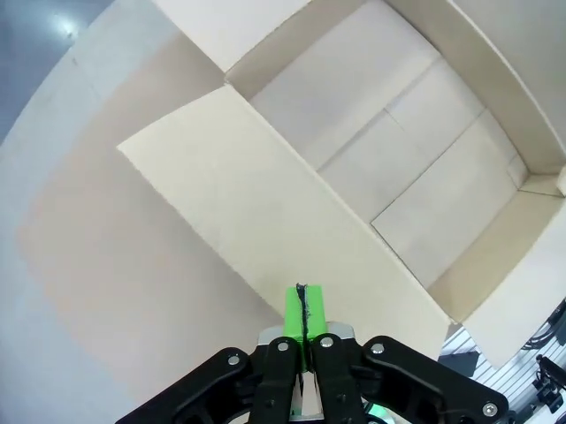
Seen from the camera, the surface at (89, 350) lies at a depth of 44.6 cm.
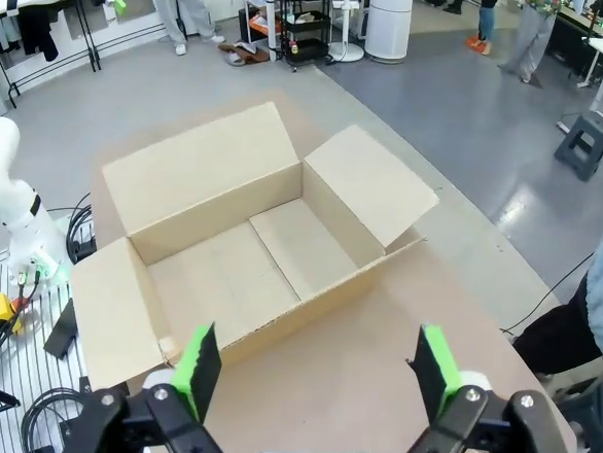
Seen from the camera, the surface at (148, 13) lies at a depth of 326.4 cm.
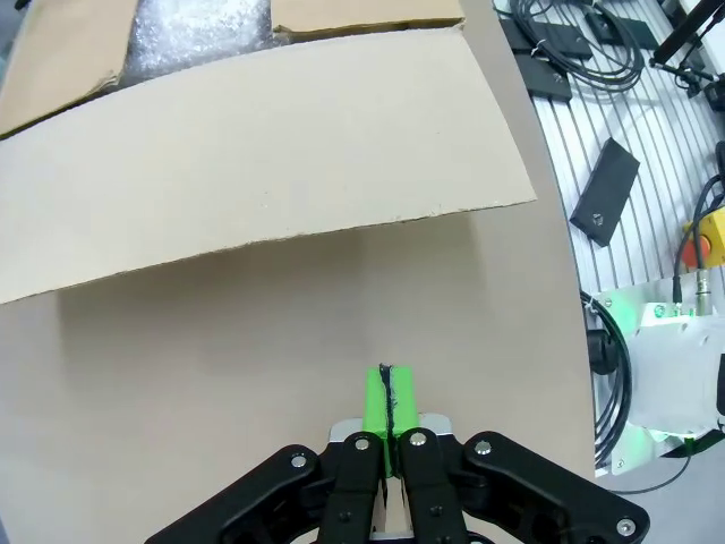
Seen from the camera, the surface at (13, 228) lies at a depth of 18.1 cm.
